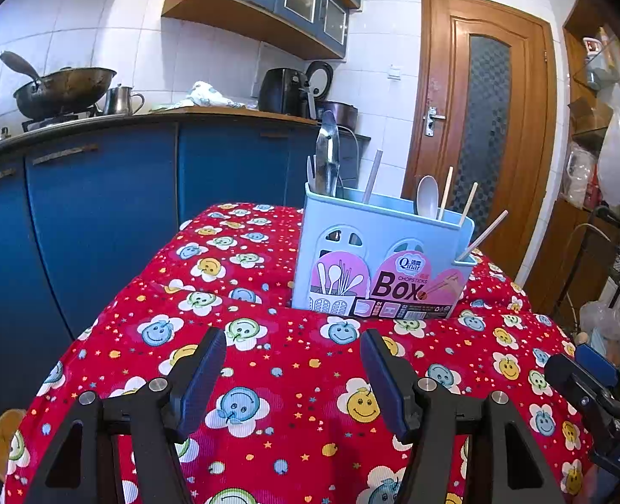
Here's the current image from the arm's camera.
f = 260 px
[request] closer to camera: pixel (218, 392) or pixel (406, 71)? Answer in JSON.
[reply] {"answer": "pixel (218, 392)"}
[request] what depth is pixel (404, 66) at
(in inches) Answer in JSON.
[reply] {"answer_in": 47.8}
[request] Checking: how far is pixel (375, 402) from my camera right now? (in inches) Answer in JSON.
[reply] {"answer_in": 6.3}
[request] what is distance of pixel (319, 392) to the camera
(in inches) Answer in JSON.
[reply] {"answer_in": 6.5}
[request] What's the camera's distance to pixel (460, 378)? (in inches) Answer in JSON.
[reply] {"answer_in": 7.0}
